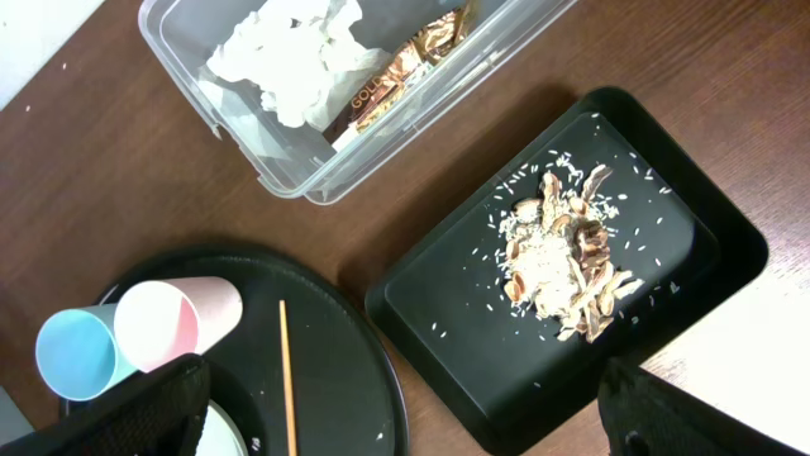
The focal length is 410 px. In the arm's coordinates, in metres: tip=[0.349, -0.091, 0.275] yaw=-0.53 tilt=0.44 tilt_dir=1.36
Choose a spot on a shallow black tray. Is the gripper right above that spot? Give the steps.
Shallow black tray: at (513, 379)
Going straight down, the gripper lands at: (447, 261)
Offset right in the picture ≈ 0.059 m
Offset up in the picture ≈ -0.105 m
Picture right, in the arm's axes = (cos(yaw), sin(yaw)) = (cos(-0.53), sin(-0.53)) = (0.863, -0.506)
Picture up, in the arm's axes = (-sin(yaw), cos(yaw)) = (0.506, 0.863)
Move = offset right * picture right + offset up * picture up = 0.059 * (0.863, -0.506) + (-0.105) * (0.506, 0.863) = (-0.002, -0.120) m
Goal = tip + move = (0.349, -0.091) + (-0.002, -0.120) = (0.347, -0.211) m
Distance to move = sqrt((-0.002)^2 + (-0.120)^2) = 0.120 m
Lined up (within 0.02 m)? 0.120 >= 0.02, so no
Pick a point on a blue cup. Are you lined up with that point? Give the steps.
Blue cup: at (82, 365)
Going straight down, the gripper lands at: (447, 261)
Offset right in the picture ≈ -0.306 m
Offset up in the picture ≈ -0.090 m
Picture right, in the arm's axes = (cos(yaw), sin(yaw)) = (cos(-0.53), sin(-0.53)) = (0.863, -0.506)
Picture up, in the arm's axes = (-sin(yaw), cos(yaw)) = (0.506, 0.863)
Move = offset right * picture right + offset up * picture up = -0.306 * (0.863, -0.506) + (-0.090) * (0.506, 0.863) = (-0.310, 0.077) m
Goal = tip + move = (0.349, -0.091) + (-0.310, 0.077) = (0.039, -0.014) m
Distance to move = sqrt((-0.310)^2 + 0.077^2) = 0.319 m
Lined up (within 0.02 m)? 0.319 >= 0.02, so no
